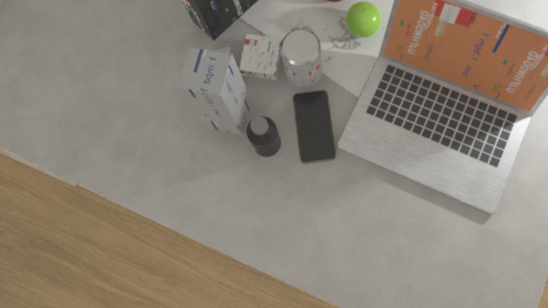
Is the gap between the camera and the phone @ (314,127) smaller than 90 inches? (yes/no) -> yes
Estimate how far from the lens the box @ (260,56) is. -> Maybe 42.1 inches.
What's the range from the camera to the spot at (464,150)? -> It's roughly 38.9 inches from the lens.
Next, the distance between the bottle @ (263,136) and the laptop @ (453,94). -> Just about 14.9 inches.
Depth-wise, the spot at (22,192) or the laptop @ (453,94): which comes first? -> It's the laptop @ (453,94).
